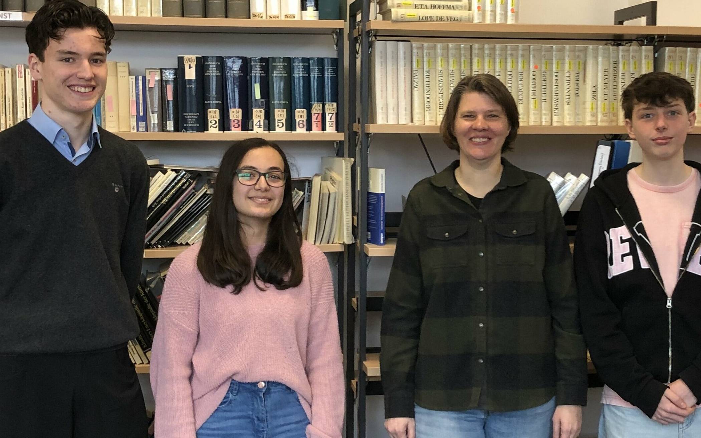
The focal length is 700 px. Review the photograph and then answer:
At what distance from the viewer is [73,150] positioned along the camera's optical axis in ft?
5.19

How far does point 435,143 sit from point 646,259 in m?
1.21

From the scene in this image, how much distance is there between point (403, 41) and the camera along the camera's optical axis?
7.62 feet

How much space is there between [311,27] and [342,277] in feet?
3.12

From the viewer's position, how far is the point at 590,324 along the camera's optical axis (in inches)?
67.1

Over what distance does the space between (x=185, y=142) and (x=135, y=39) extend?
417 mm

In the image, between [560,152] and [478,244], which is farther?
[560,152]

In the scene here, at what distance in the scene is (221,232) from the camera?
5.35 feet

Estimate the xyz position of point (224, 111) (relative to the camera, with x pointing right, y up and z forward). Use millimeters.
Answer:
(-431, 370, 2400)

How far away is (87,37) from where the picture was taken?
1.58m

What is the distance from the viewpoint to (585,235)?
178 centimetres

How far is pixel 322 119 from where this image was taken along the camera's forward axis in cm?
245

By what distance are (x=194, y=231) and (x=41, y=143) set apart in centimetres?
93

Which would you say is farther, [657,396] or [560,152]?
[560,152]

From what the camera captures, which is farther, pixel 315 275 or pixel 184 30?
pixel 184 30

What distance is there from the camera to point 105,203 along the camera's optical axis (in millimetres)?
1616

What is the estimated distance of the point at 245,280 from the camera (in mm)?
1588

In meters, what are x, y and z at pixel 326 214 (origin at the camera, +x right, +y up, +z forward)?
(-0.08, 0.02, 2.42)

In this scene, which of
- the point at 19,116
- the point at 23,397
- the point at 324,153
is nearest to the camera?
the point at 23,397

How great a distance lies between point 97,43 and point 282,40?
3.76ft

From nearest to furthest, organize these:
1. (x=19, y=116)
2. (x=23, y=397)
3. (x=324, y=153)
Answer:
(x=23, y=397) → (x=19, y=116) → (x=324, y=153)

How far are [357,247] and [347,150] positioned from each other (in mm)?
445

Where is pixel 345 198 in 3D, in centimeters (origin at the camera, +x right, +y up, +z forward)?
(-2, 7, 241)
